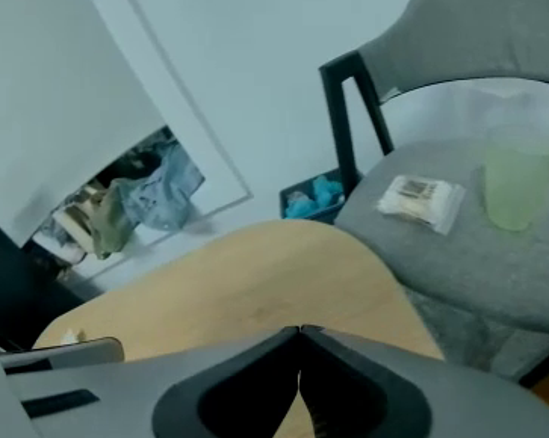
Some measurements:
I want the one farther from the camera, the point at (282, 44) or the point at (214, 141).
the point at (214, 141)
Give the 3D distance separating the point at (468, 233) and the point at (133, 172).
approx. 1.385 metres
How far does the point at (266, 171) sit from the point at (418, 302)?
approx. 0.652 metres
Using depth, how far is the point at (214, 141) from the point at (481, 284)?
approx. 0.731 metres
